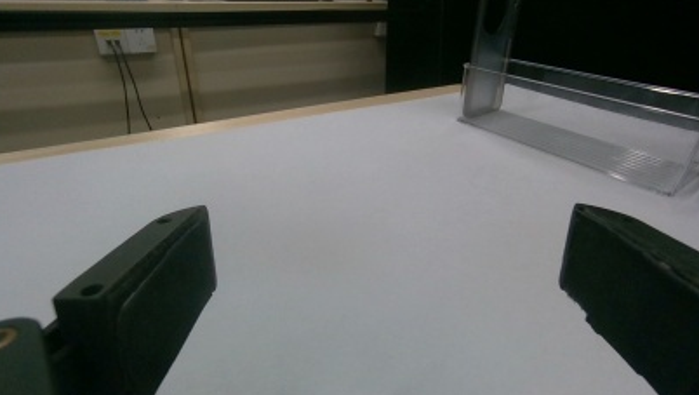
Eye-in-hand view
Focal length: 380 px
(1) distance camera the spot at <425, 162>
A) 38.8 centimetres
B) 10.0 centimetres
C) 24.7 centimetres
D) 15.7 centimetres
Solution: A
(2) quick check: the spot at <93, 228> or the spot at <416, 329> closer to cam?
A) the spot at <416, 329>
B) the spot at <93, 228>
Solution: A
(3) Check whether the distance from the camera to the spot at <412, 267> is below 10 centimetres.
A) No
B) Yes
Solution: A
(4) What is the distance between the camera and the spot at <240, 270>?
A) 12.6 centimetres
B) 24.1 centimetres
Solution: B
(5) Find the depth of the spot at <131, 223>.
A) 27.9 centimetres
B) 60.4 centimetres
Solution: A
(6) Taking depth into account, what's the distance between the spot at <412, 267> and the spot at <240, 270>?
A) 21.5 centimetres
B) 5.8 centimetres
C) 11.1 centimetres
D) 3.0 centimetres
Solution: C
